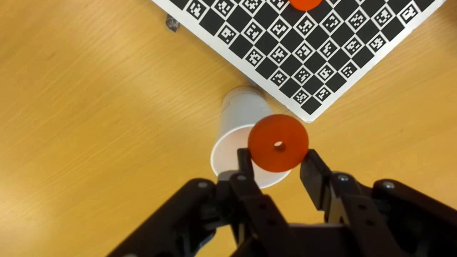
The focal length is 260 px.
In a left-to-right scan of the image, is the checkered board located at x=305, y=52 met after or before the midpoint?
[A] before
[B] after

B

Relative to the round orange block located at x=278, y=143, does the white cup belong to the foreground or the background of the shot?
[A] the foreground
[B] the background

B

